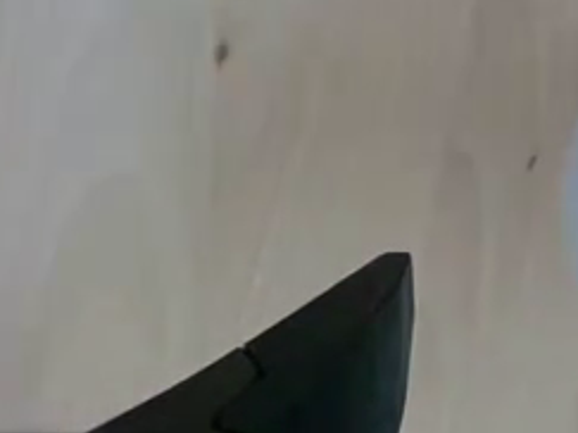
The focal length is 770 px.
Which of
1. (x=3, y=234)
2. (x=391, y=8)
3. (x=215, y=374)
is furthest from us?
(x=3, y=234)

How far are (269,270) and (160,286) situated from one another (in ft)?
0.076

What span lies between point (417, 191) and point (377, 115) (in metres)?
0.019

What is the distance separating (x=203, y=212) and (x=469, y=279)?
2.34 inches

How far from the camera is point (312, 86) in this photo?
161mm

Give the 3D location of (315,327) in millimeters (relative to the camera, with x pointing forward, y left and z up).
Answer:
(82, -3, -11)

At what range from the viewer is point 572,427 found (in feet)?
0.599

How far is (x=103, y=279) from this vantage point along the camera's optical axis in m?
0.178

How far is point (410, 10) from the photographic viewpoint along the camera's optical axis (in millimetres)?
154

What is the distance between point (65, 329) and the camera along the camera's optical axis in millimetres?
183

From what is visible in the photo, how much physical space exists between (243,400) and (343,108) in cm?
10.2

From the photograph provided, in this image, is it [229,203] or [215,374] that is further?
[229,203]

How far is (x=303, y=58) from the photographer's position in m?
0.159

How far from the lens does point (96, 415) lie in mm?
189

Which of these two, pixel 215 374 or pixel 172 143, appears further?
pixel 172 143

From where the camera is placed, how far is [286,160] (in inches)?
6.55

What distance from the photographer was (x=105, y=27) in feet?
0.528

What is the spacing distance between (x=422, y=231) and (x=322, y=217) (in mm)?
22

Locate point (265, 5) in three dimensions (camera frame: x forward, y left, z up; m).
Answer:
(0.156, 0.004, 0.042)

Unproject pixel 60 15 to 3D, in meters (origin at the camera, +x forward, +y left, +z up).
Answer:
(0.161, 0.043, 0.039)

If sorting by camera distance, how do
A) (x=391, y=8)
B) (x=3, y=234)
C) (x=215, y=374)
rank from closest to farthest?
(x=215, y=374) < (x=391, y=8) < (x=3, y=234)

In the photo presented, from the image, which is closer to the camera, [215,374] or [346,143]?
[215,374]
